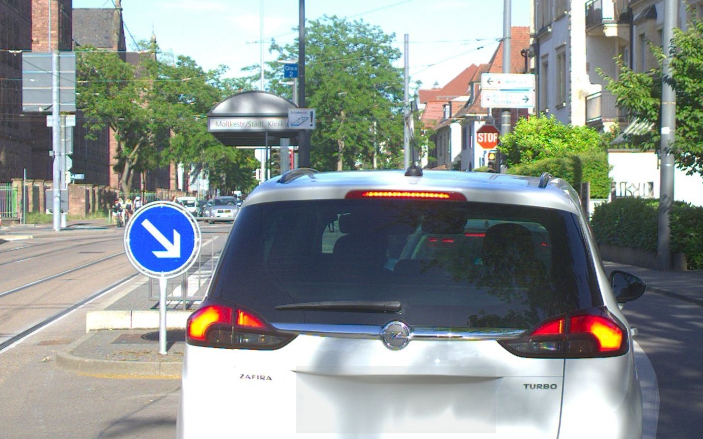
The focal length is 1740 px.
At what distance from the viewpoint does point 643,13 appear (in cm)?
6336

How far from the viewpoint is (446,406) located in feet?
20.8

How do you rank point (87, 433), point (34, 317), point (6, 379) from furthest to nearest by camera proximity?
point (34, 317)
point (6, 379)
point (87, 433)

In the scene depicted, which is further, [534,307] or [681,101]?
[681,101]

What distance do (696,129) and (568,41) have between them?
120 ft

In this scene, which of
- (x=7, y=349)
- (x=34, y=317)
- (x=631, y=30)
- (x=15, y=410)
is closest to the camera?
(x=15, y=410)

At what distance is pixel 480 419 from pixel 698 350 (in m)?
12.3

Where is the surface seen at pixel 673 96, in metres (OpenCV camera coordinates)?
(6.71, -2.54, 36.22)

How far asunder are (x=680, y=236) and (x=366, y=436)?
2889 centimetres

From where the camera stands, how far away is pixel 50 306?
23953 mm

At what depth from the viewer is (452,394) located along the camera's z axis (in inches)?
248

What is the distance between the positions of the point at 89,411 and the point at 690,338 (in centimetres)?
894

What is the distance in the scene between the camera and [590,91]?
2626 inches

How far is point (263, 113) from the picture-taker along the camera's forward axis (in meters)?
31.4

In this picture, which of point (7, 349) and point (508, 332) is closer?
point (508, 332)

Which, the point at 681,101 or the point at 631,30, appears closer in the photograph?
the point at 681,101

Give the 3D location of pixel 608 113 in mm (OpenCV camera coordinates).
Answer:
(9835, -4037, 66655)

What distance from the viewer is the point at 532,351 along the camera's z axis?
6.20 m

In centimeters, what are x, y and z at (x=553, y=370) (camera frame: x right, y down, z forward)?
(72, 53, 620)

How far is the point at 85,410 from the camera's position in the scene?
40.8ft

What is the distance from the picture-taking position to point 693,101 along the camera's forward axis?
34.7m

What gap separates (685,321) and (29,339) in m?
8.32

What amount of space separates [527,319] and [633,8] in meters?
60.9
